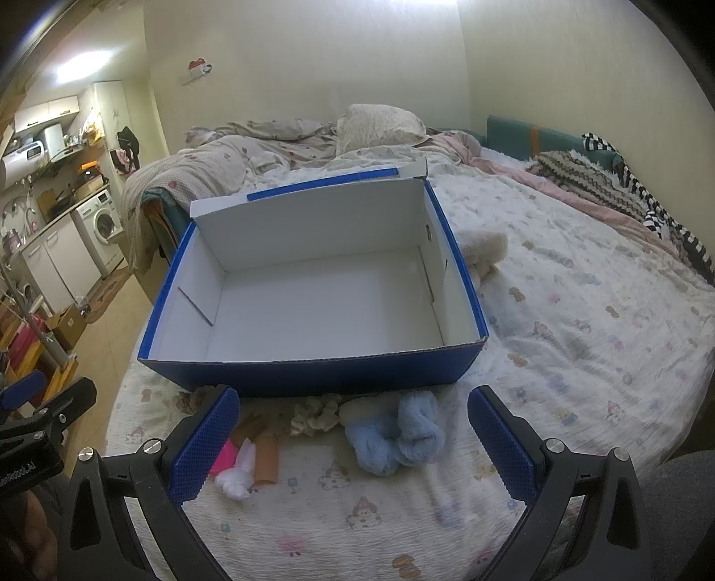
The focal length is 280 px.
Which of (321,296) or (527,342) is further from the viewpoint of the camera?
(321,296)

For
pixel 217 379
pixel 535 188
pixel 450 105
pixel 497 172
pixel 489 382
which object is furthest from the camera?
pixel 450 105

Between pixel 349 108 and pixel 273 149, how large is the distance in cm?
43.4

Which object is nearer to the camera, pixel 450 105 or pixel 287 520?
pixel 287 520

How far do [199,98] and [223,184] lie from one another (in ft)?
3.901

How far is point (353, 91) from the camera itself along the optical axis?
4.340 ft

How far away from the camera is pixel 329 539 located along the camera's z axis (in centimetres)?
17.8

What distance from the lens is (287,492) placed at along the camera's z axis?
21.5 centimetres

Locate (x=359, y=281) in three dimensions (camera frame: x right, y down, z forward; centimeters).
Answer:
(0.6, -4.0, 39.1)

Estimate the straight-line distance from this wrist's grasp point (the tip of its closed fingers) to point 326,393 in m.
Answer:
0.160

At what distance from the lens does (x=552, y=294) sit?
35.0 centimetres

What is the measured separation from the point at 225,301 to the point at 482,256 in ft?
1.319

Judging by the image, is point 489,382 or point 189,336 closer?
point 489,382

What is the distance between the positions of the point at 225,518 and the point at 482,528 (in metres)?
0.241

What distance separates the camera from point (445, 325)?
1.035 ft

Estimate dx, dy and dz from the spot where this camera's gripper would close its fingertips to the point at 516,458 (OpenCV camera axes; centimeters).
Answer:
(4.8, 0.9, -6.5)

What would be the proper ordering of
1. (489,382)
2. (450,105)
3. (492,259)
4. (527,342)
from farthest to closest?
(450,105) > (492,259) > (527,342) > (489,382)

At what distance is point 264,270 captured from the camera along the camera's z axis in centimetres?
42.9

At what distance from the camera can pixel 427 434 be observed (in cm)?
19.9

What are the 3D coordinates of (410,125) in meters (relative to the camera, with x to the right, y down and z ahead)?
(0.259, -0.869, 1.070)

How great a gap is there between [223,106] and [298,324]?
69.71 inches

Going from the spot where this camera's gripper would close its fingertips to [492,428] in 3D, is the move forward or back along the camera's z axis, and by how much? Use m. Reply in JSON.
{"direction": "back", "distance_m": 0.047}

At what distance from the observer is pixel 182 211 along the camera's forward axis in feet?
1.916

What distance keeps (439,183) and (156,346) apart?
0.868 m

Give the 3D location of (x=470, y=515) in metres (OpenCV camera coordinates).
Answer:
(0.102, 0.181, 0.177)

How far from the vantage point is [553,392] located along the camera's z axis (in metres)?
0.245

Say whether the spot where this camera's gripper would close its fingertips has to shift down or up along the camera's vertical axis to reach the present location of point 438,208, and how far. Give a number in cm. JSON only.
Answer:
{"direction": "up", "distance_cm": 15.0}
